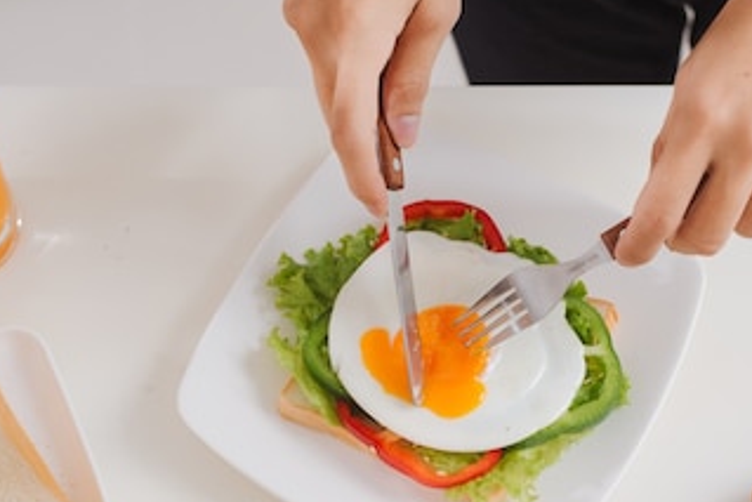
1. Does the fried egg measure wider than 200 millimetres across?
no
